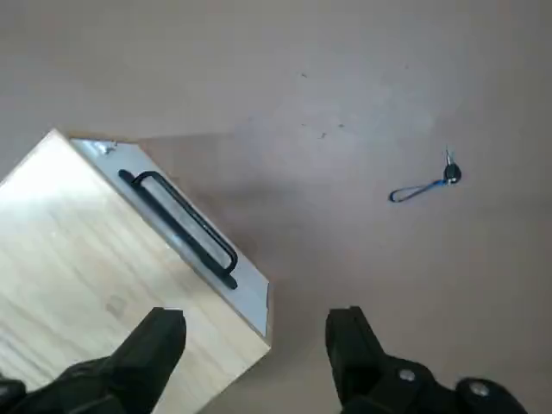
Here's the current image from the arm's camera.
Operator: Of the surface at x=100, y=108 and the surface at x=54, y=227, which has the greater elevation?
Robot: surface at x=54, y=227
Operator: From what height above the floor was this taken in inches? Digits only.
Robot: 22
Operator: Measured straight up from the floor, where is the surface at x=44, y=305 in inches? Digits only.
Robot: 8
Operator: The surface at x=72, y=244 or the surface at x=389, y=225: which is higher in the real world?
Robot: surface at x=72, y=244
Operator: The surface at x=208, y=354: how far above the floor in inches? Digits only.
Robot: 8
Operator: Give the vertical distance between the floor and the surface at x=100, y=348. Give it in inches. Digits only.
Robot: 8
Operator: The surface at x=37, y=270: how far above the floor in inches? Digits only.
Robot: 8
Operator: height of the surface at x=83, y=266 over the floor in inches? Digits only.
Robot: 8
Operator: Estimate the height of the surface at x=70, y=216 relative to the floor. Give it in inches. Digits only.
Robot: 8
